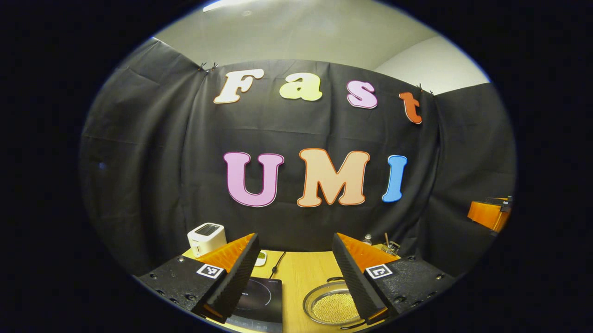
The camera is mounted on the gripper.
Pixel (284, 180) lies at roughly 26.8 inches from the camera.
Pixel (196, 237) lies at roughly 18.0 inches from the camera.
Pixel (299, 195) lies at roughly 26.9 inches from the camera.
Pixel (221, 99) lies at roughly 26.7 inches from the camera.
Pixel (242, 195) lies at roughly 26.7 inches from the camera.
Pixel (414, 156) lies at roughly 27.6 inches from the camera.
